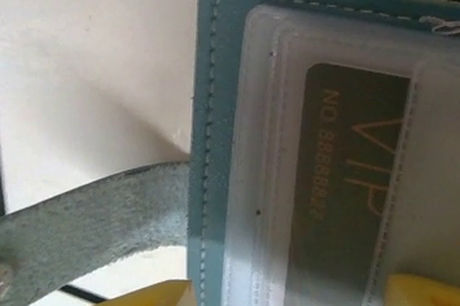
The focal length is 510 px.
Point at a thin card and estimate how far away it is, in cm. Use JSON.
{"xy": [353, 105], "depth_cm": 8.3}
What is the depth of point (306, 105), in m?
0.086
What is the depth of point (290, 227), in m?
0.097
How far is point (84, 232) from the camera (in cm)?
10.0
